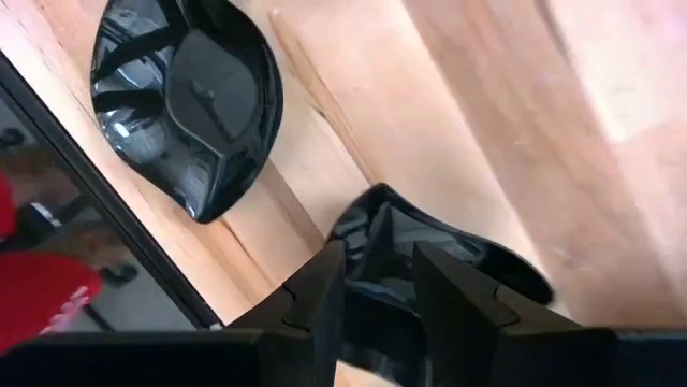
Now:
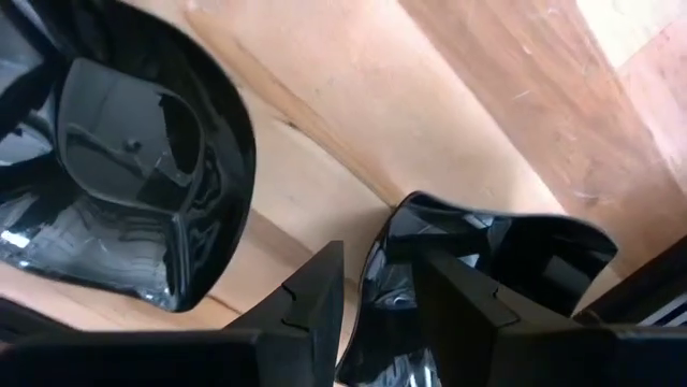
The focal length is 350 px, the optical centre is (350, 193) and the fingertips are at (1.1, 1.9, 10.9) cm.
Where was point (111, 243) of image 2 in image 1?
[177, 156]
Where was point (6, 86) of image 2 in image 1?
[145, 33]
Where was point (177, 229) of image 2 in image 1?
[219, 162]
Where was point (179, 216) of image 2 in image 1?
[223, 157]
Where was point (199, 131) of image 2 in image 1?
[257, 101]
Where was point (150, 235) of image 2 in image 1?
[200, 160]
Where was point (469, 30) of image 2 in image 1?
[478, 76]
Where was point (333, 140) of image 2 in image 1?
[348, 134]
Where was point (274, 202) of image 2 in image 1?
[292, 168]
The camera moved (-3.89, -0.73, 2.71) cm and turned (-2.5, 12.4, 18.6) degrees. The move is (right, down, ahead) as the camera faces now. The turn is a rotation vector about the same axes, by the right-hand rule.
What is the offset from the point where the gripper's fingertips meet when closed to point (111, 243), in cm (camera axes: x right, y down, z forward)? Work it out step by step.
Same point in image 1: (177, 156)
Lens distortion: small
Corrected for the turn = (177, 156) rotated by (2.5, -12.4, -18.6) degrees = (64, 213)
Disparity in x = 64 − 111 = -47 px
Pixels from centre = 64 − 350 = -286 px
Depth = (focal length × move right − pixels from centre × move ahead) ÷ disparity = (350 × (-3.89) − (-286) × 2.71) ÷ (-47) = (-1361.5 − (-775.06)) ÷ (-47) = -586.44 ÷ (-47) = 12.5 cm
Right of the camera = (x − centre x) × depth ÷ focal length = (111 − 350) × 12.5 ÷ 350 = -8.5 cm
Down from the camera = (y − centre y) × depth ÷ focal length = (243 − 193) × 12.5 ÷ 350 = 1.8 cm
From the fingertips = (right, down, depth) − fingertips = (-8.5, 1.8, 12.5) − (1.1, 1.9, 10.9) = (-9.6, -0.1, 1.6) cm
Would closing now pinch that exact spot? no
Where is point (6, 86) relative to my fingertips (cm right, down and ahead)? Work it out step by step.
Same point in image 1: (145, 33)
Lens distortion: too large to triangulate
Depth ≈ 9.5 cm
Right of the camera ≈ -9.5 cm
Down from the camera ≈ -2.9 cm
From the fingertips = (right, down, depth) − fingertips = (-9.5, -2.9, 9.5) − (1.1, 1.9, 10.9) = (-10.6, -4.8, -1.4) cm
Would closing now pinch that exact spot? no
